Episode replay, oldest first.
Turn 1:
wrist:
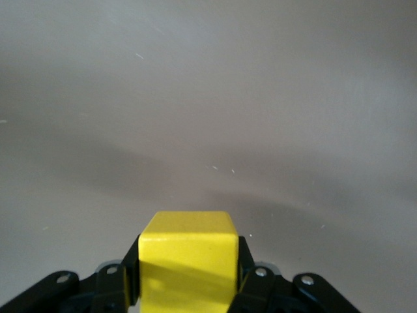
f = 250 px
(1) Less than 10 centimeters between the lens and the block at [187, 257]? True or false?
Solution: false
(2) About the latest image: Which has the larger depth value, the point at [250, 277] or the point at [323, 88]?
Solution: the point at [323, 88]
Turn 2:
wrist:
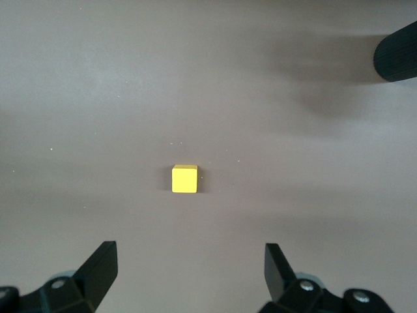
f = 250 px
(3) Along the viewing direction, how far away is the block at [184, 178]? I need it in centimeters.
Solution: approx. 50.8 centimeters
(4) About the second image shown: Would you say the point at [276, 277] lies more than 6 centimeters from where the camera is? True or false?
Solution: true
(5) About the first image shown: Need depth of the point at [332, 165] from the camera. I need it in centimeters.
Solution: approx. 29.2 centimeters
